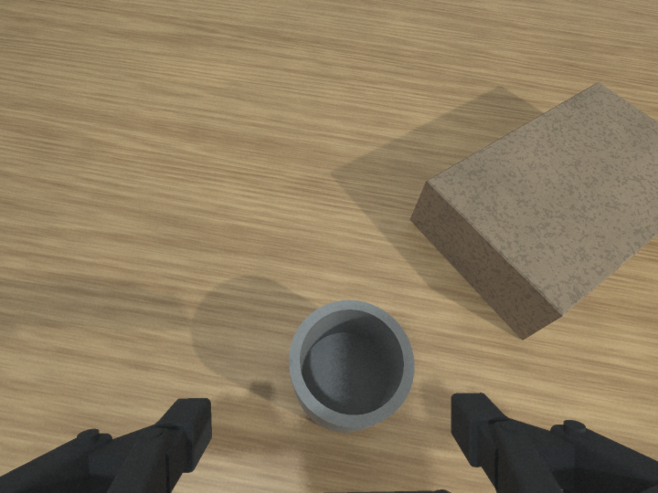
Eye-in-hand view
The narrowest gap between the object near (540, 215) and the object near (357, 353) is 0.064 metres.
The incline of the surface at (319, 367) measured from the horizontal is 0 degrees.
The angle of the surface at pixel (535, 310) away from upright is 0 degrees.
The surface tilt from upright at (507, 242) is 90 degrees.
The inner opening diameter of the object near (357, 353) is 0.044 metres.
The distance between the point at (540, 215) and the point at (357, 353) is 0.120 metres.
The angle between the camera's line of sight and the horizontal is 60 degrees.
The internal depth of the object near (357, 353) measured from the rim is 0.031 metres.
